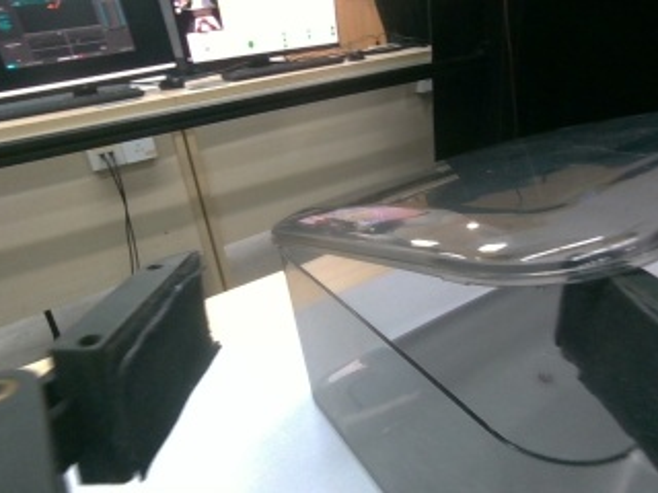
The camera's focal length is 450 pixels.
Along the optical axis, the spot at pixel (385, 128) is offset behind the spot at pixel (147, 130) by 75 cm.
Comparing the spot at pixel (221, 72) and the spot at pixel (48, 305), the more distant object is the spot at pixel (221, 72).
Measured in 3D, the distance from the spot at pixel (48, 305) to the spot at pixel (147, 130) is 68 cm.
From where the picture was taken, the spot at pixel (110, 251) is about 129 cm away.
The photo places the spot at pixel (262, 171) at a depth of 149 cm.
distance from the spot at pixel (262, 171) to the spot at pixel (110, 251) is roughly 52 cm
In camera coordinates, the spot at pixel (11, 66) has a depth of 133 cm.
